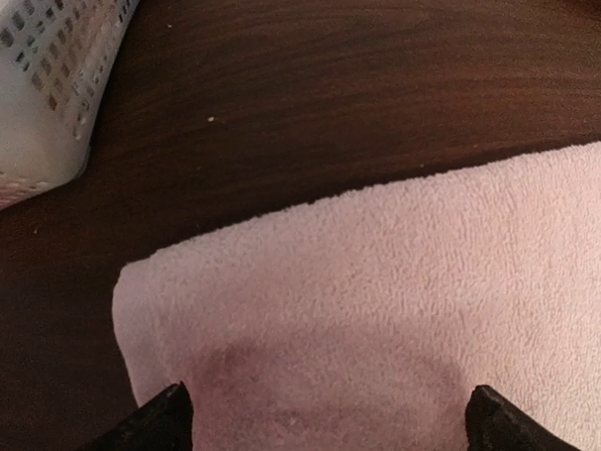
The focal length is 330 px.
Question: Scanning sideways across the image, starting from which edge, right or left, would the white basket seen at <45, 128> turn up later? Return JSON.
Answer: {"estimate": "right"}

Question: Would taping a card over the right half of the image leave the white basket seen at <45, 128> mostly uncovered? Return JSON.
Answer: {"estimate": "yes"}

